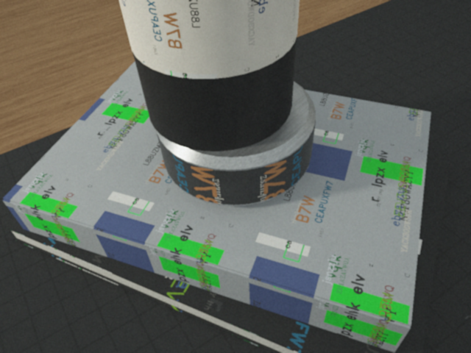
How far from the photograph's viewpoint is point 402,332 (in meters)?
0.17

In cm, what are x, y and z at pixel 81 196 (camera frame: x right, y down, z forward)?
(-8.4, 1.1, 22.4)

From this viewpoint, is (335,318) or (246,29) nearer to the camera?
(246,29)

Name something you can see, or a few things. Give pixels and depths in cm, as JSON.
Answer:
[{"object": "book", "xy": [260, 251], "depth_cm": 19.5}]

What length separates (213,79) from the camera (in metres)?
0.16

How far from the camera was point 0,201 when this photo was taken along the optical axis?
0.28 metres

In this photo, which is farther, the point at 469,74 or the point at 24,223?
the point at 469,74

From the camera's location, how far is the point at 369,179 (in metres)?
0.22

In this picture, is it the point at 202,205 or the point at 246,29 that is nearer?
the point at 246,29

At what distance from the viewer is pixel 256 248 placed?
19.6cm

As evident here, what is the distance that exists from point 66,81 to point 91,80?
0.333 ft

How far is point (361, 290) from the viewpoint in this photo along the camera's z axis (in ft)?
0.59

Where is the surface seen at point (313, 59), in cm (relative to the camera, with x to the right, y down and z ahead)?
(7.3, -10.8, 38.1)

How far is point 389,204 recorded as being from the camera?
0.21 meters

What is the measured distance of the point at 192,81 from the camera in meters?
0.17

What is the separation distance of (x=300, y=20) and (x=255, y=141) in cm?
185.3

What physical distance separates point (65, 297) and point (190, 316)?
0.07 meters

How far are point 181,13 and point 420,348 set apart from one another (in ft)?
0.58
